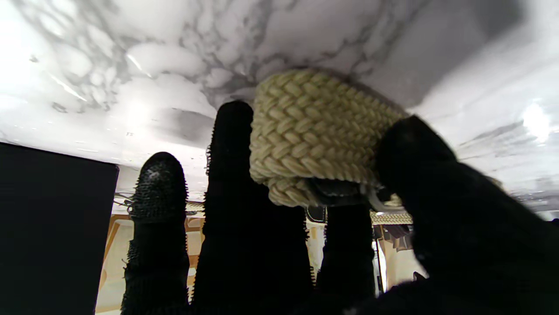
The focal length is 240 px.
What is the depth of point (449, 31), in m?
0.06
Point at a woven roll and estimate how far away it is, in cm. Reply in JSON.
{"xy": [323, 120], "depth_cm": 7.1}
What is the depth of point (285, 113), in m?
0.07
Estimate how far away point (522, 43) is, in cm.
6.8
